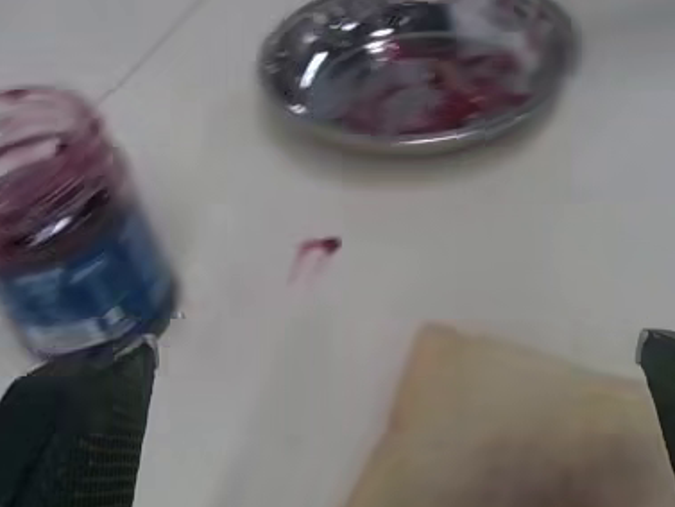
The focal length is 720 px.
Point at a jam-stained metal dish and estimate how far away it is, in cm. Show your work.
Pixel: (410, 65)
Edge pixels: (260, 64), (572, 64)
Span in pixels = 572 - 260 = 312 px
True span ≈ 13.6 cm
Depth = focal length * true span / span in pixels = 720 * 13.6 / 312 = 31.4 cm
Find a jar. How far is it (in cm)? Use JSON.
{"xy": [25, 181], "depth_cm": 19.5}
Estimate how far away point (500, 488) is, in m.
0.19
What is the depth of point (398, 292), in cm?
25.4
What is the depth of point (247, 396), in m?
0.23
